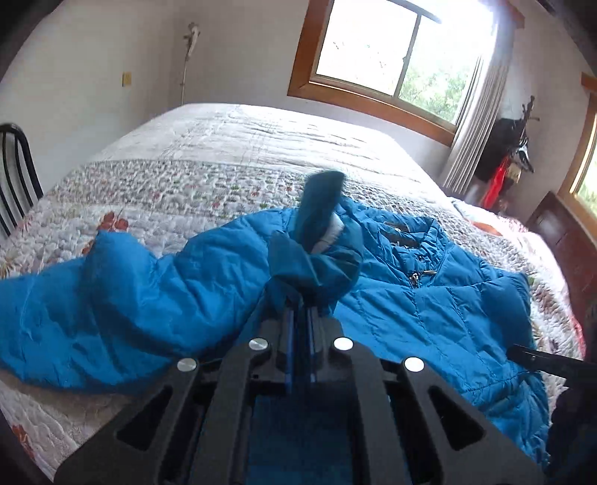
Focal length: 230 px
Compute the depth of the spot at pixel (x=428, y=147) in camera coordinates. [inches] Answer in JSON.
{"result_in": 64.3}
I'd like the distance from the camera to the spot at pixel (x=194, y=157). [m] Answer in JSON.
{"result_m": 0.410}
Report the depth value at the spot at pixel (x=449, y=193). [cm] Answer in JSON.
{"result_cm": 175.4}
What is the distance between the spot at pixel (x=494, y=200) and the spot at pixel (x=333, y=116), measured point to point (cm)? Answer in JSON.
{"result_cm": 170.3}
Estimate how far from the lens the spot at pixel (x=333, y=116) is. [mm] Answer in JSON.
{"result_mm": 1526}
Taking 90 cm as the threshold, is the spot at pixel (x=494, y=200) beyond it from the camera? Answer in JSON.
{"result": true}
